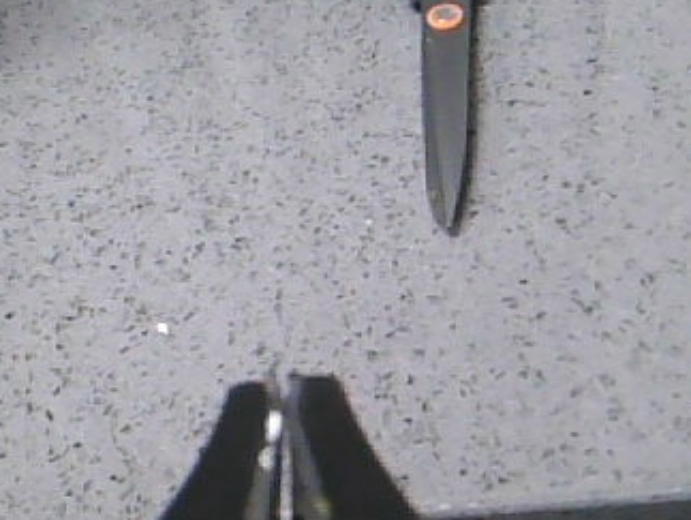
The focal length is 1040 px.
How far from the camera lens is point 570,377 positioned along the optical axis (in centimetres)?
23.9

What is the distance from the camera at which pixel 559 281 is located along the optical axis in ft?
0.842

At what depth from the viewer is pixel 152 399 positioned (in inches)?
9.70

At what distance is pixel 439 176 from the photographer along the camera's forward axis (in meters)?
0.279

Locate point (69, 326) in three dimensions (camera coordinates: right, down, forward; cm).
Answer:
(-7.0, 1.7, 26.4)

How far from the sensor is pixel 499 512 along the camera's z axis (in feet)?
0.727

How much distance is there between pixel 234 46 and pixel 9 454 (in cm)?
15.3

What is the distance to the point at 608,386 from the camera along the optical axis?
0.236 m

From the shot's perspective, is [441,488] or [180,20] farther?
[180,20]

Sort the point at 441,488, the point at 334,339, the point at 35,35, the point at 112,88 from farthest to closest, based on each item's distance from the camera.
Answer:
1. the point at 35,35
2. the point at 112,88
3. the point at 334,339
4. the point at 441,488

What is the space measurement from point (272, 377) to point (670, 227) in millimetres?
104

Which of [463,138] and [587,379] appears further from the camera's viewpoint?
[463,138]

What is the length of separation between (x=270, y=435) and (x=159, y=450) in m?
0.144

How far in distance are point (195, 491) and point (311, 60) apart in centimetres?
24.8

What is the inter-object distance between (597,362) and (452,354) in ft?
0.105

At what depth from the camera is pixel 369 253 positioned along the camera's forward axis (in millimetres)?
269

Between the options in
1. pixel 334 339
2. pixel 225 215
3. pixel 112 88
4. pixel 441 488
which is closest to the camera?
pixel 441 488

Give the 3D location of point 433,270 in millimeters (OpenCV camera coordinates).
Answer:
(22, 3, 263)

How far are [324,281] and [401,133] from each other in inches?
2.26

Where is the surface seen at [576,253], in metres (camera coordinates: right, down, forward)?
(0.057, -0.002, 0.262)

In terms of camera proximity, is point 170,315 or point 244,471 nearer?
point 244,471

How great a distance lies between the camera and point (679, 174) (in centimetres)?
27.6

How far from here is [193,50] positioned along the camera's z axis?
33.6 cm
